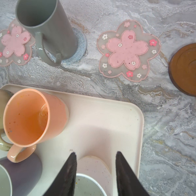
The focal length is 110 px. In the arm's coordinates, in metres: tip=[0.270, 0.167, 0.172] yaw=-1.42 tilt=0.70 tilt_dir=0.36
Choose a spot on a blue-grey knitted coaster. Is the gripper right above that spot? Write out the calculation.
Blue-grey knitted coaster: at (80, 49)
Spot straight below the gripper: (106, 135)
Gap right in the picture ≈ -0.063 m
Gap up in the picture ≈ 0.204 m
Picture right, in the arm's axes = (cos(yaw), sin(yaw)) = (cos(-1.42), sin(-1.42)) = (0.150, -0.989)
Picture up, in the arm's axes = (-sin(yaw), cos(yaw)) = (0.989, 0.150)
Move = gap right · picture right + gap up · picture up = -0.063 · (0.150, -0.989) + 0.204 · (0.989, 0.150) = (0.192, 0.093) m
Target = tip + move = (0.270, 0.167) + (0.192, 0.093) = (0.462, 0.260) m
Length of the move = √(0.192² + 0.093²) = 0.213 m
Lined up (within 0.02 m)? 0.213 ≥ 0.02, so no
